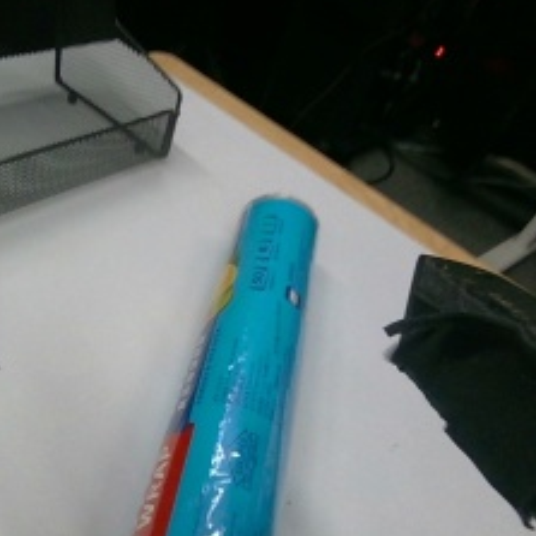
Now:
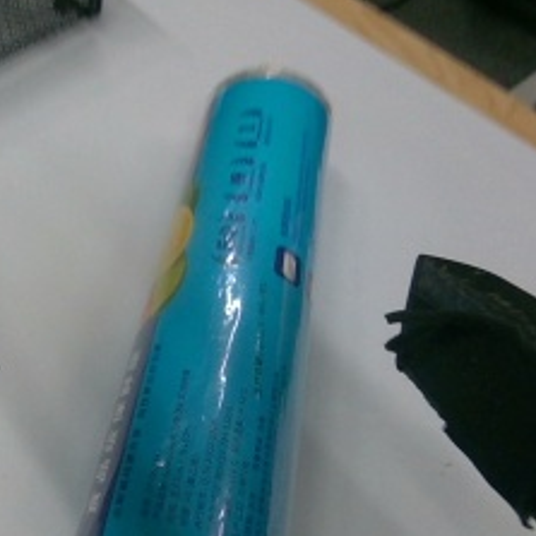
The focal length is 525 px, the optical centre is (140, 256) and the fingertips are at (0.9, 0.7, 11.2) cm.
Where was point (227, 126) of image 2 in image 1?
[255, 222]
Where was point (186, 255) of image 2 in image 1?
[232, 287]
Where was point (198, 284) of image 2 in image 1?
[240, 301]
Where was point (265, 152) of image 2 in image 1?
[279, 237]
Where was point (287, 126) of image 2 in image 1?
[292, 225]
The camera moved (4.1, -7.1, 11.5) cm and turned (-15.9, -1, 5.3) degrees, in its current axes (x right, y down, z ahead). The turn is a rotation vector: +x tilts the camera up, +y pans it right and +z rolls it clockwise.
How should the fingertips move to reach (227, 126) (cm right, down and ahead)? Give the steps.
Match in image 1: (255, 222)
Lens distortion: small
Corrected for the turn = (255, 222) rotated by (15.9, 1, -5.3) degrees = (261, 57)
Shift in y = 57 - 126 = -69 px
Pixels from centre = 57 - 256 = -199 px
Depth = (focal length * move down - pixels from centre * move ahead) / shift = (525 * (-7.1) - (-199) * 11.5) / (-69) = (-3727.5 - (-2288.5)) / (-69) = -1439 / (-69) = 20.9 cm
Right of the camera = (x - centre x) * depth / focal length = (227 - 140) * 20.9 / 525 = 3.5 cm
Down from the camera = (y - centre y) * depth / focal length = (126 - 256) * 20.9 / 525 = -5.2 cm
Offset = (right, down, depth) - fingertips = (3.5, -5.2, 20.9) - (0.9, 0.7, 11.2) = (2.6, -5.9, 9.7) cm
Would the fingertips close on that exact spot? no
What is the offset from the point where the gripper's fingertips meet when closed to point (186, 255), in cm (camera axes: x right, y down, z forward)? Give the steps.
Match in image 1: (232, 287)
Lens distortion: small
Corrected for the turn = (232, 287) rotated by (15.9, 1, -5.3) degrees = (240, 130)
Shift in y = 130 - 255 = -125 px
Pixels from centre = 130 - 256 = -126 px
Depth = (focal length * move down - pixels from centre * move ahead) / shift = (525 * (-7.1) - (-126) * 11.5) / (-125) = (-3727.5 - (-1449)) / (-125) = -2278.5 / (-125) = 18.2 cm
Right of the camera = (x - centre x) * depth / focal length = (186 - 140) * 18.2 / 525 = 1.6 cm
Down from the camera = (y - centre y) * depth / focal length = (255 - 256) * 18.2 / 525 = 0.0 cm
Offset = (right, down, depth) - fingertips = (1.6, 0.0, 18.2) - (0.9, 0.7, 11.2) = (0.7, -0.7, 7.0) cm
Would the fingertips close on that exact spot? no
